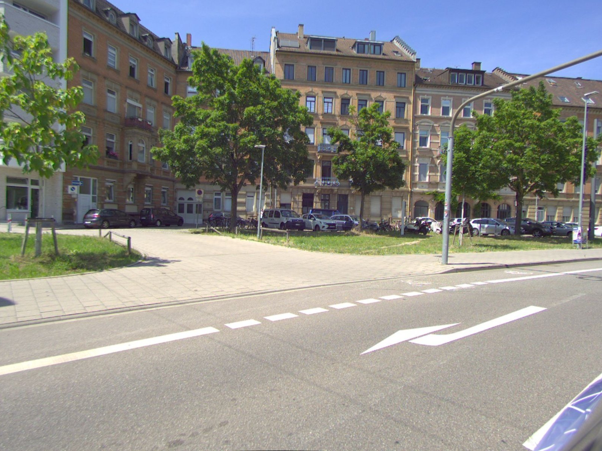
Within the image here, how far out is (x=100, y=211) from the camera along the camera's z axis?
2550cm

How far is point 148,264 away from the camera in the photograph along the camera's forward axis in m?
9.90

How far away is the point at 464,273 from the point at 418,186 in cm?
3359

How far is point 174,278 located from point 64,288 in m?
2.12

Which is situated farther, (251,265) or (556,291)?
(251,265)

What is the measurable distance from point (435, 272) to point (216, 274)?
6.59 metres

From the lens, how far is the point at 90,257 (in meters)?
10.2

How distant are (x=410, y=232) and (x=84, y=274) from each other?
939 inches

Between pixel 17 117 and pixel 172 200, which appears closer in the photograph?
pixel 17 117

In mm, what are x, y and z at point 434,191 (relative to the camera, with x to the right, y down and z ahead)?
(15153, -3725, 43525)

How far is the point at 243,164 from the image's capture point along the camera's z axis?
1067 inches

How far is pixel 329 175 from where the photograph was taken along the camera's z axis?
42.4 meters

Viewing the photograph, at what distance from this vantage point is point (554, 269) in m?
13.4

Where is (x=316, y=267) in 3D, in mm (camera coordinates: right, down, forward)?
(425, 1158, 10668)

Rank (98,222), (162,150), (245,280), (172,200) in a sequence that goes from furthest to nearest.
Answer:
1. (172,200)
2. (98,222)
3. (162,150)
4. (245,280)

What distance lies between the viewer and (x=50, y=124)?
355 inches

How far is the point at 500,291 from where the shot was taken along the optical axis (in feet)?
27.7

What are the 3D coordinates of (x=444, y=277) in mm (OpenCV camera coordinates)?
(3894, 1368, 10390)

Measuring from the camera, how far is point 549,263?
50.8ft

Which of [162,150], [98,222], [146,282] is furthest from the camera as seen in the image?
[98,222]

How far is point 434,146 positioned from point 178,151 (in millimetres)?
31686

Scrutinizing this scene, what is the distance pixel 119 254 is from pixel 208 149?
10650 millimetres

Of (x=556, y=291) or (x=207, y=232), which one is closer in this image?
(x=556, y=291)
